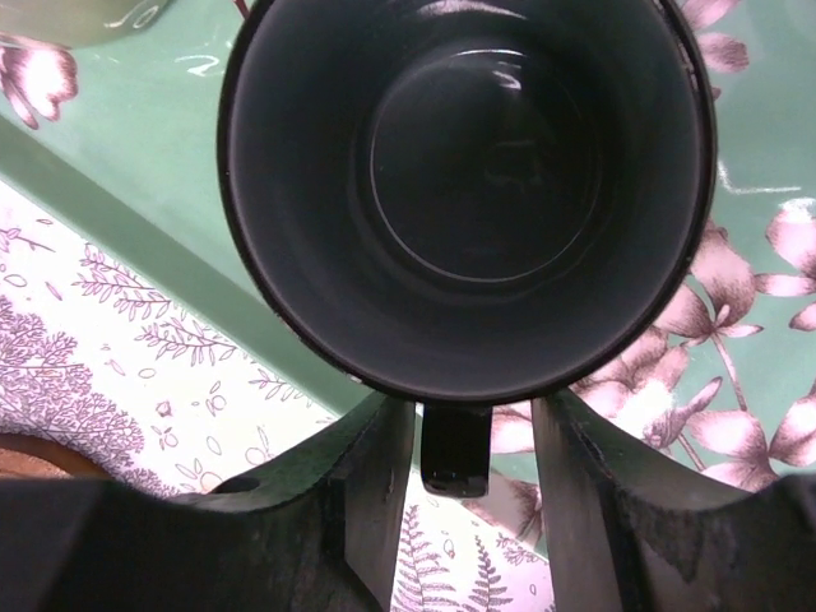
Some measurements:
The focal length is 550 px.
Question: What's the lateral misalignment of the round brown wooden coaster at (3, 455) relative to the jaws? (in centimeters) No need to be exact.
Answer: Left: 19 cm

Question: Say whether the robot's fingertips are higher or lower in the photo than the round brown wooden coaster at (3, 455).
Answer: Higher

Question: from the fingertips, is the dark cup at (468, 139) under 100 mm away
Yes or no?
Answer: Yes

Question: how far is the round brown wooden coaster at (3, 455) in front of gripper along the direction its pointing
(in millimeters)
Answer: 14 mm

